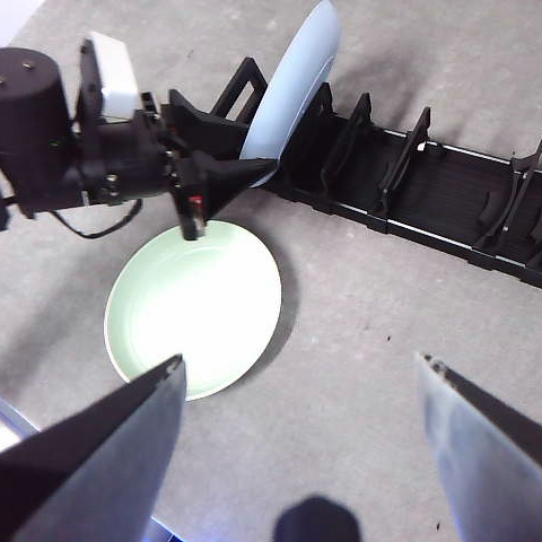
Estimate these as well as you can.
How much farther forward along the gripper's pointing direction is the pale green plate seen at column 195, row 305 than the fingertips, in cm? 39.2
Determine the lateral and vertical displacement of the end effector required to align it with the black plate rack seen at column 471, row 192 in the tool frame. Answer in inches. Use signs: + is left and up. [-6.6, -1.8]
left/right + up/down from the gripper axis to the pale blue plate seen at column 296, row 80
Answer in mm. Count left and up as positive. [11, 65]
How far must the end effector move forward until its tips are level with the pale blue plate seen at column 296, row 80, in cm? 34.0
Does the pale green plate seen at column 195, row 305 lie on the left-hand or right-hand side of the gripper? left
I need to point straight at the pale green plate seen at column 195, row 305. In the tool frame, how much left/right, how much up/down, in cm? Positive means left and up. [12.5, -16.7]
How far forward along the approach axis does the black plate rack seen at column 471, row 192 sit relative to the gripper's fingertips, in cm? 40.6
